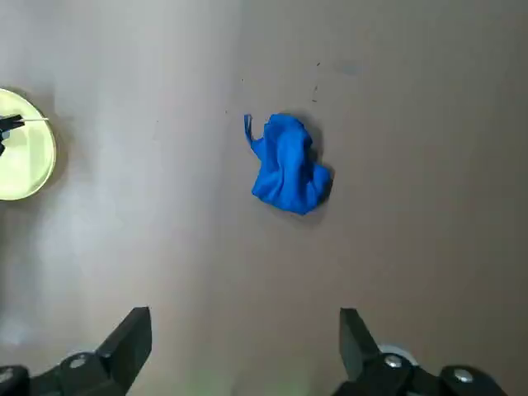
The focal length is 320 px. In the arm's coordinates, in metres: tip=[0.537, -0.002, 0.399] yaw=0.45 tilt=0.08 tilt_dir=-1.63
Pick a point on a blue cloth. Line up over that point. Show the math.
Blue cloth: pixel (292, 183)
Where the gripper would land: (269, 190)
Offset right in the picture ≈ 0.036 m
Offset up in the picture ≈ 0.013 m
Picture right, in the arm's axes = (cos(yaw), sin(yaw)) = (cos(0.45), sin(0.45)) = (0.900, 0.435)
Picture up, in the arm's axes = (-sin(yaw), cos(yaw)) = (-0.435, 0.900)
Move = offset right × picture right + offset up × picture up = 0.036 × (0.900, 0.435) + 0.013 × (-0.435, 0.900) = (0.027, 0.027) m
Target = tip + move = (0.537, -0.002) + (0.027, 0.027) = (0.564, 0.025) m
Length of the move = √(0.027² + 0.027²) = 0.038 m
Already lined up (within 0.02 m)? 0.038 ≥ 0.02, so no
